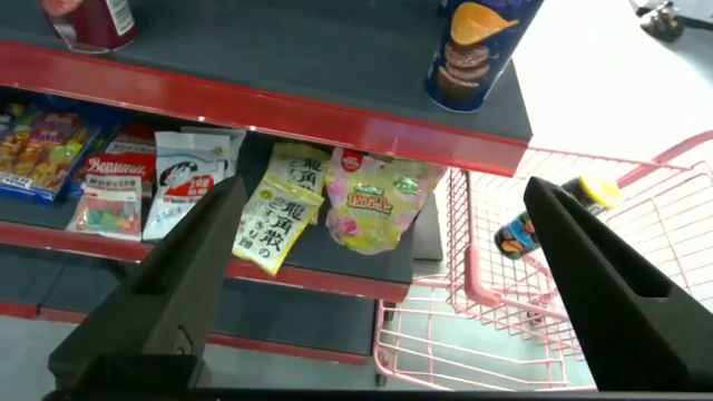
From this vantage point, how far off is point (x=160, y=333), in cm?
Roughly 7.1 centimeters from the viewpoint.
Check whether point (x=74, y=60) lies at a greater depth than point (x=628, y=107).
no
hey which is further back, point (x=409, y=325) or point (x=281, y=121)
Point (x=409, y=325) lies farther out.
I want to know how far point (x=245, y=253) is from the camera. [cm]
About 66.7 centimeters.
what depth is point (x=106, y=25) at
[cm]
Point (x=106, y=25) sits about 31.0 centimeters away.
